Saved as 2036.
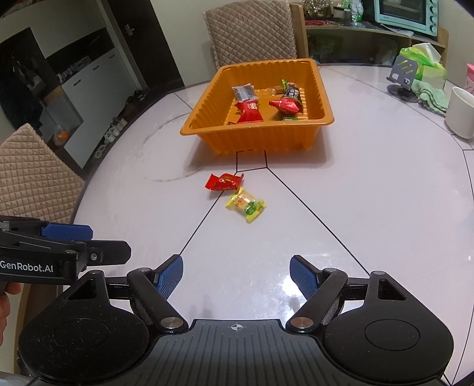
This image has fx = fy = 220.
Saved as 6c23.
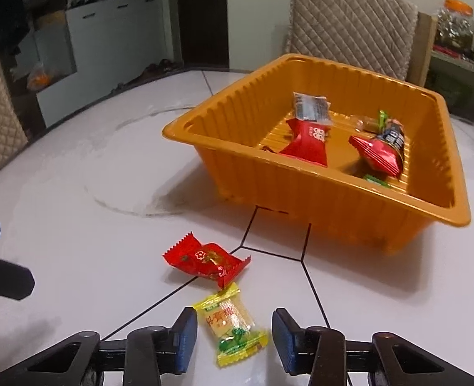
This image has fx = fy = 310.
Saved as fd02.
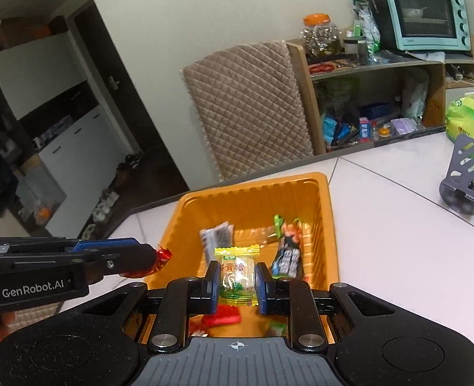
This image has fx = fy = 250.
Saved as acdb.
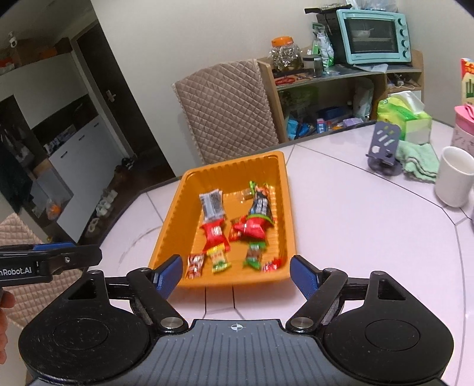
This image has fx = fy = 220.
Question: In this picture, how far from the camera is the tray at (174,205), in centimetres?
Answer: 40.0 cm

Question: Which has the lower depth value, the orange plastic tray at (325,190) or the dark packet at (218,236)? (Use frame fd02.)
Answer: the orange plastic tray

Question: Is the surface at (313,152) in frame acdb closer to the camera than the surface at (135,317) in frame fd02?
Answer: no

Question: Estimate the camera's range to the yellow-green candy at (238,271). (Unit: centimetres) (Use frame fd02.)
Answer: 14.2 cm

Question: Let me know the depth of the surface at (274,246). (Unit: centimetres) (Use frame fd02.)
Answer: 32.9 cm

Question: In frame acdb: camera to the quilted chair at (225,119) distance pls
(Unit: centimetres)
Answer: 105.7 cm

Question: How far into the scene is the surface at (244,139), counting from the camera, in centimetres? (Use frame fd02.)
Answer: 103.3 cm

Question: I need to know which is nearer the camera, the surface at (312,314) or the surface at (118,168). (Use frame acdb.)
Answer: the surface at (312,314)

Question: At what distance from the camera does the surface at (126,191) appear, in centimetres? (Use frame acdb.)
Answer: 234.3 cm

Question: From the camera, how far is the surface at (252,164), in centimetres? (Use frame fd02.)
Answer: 109.6 cm

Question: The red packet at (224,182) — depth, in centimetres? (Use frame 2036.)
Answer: 28.8 cm

